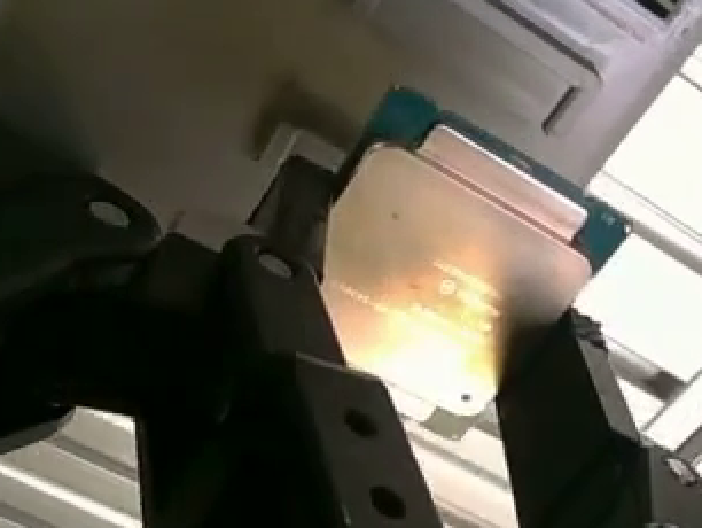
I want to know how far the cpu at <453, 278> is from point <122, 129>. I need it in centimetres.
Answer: 12.1 cm
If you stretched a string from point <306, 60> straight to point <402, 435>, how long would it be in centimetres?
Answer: 14.7 cm
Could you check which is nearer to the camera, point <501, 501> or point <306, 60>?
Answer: Point <306, 60>
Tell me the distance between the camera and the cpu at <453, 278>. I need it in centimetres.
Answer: 13.9 cm
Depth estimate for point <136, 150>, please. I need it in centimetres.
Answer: 23.2 cm
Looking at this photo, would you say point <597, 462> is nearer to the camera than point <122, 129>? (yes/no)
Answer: Yes
